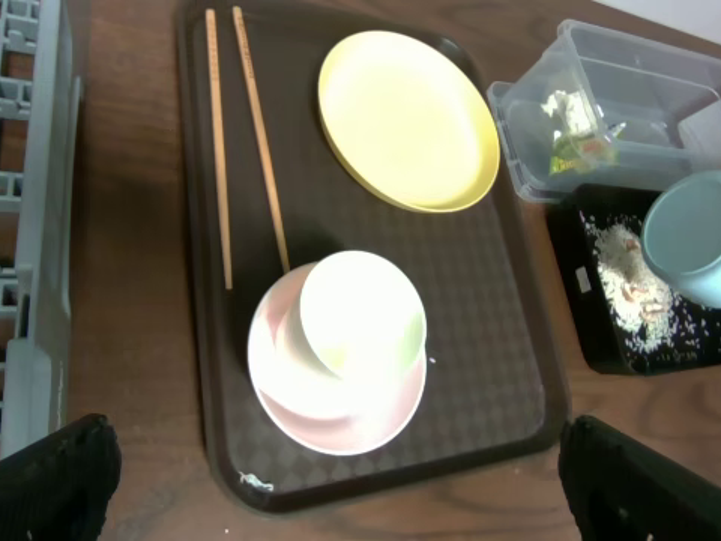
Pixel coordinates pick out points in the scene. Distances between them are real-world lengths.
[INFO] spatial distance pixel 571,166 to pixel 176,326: 385 mm
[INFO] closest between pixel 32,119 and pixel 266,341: pixel 32,119
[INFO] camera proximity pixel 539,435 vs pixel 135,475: pixel 135,475
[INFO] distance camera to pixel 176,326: 308 mm
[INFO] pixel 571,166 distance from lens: 474 mm
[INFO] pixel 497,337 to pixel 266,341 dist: 212 mm
